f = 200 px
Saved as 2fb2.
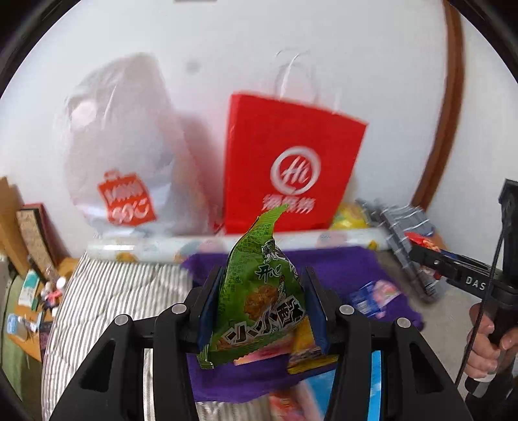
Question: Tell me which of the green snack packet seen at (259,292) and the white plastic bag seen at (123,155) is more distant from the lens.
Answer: The white plastic bag

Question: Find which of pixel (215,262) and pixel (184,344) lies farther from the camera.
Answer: Pixel (215,262)

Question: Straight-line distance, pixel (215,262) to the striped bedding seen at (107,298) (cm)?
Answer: Approx. 18.8 centimeters

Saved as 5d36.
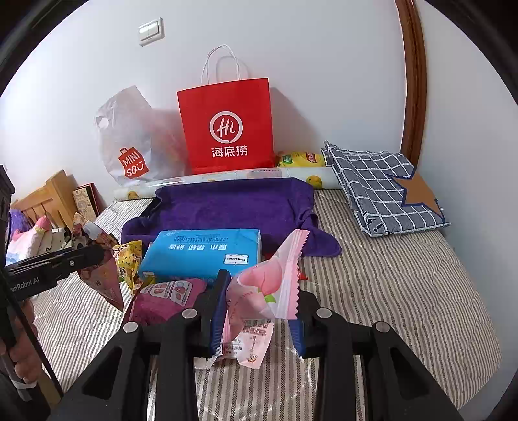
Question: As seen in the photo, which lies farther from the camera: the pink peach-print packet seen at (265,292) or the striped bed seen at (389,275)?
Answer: The striped bed

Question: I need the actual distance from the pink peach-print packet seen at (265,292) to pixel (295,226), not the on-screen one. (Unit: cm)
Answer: Approx. 24.9 centimeters

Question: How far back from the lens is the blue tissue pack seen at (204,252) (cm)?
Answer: Approx. 23.3 centimeters

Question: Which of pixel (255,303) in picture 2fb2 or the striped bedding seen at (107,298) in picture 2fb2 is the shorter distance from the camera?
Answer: Pixel (255,303) in picture 2fb2

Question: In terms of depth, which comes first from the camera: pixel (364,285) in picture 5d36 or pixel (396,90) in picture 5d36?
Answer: Pixel (364,285) in picture 5d36

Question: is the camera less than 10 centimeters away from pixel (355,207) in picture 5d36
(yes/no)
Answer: No

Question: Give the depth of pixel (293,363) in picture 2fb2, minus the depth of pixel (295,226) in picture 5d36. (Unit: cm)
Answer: -15.0 centimeters

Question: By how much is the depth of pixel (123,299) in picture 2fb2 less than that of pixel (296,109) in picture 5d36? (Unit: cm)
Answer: 27.0 centimeters

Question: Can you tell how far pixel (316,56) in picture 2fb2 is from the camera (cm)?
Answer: Approx. 29.5 centimeters

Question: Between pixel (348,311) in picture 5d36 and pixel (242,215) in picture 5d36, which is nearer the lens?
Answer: Pixel (348,311) in picture 5d36

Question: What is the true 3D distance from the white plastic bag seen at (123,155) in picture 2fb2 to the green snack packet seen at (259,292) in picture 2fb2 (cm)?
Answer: Approx. 24.5 centimeters

